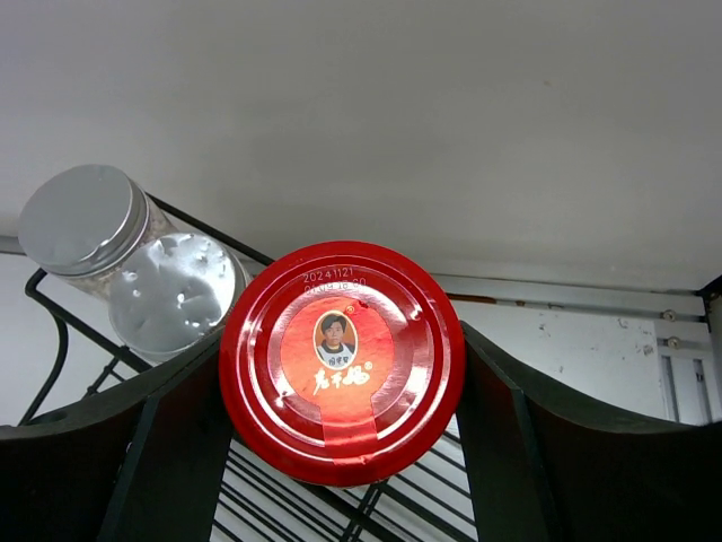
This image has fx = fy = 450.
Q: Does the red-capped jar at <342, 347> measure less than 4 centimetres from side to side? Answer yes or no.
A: No.
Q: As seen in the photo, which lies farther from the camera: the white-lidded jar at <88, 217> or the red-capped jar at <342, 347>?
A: The white-lidded jar.
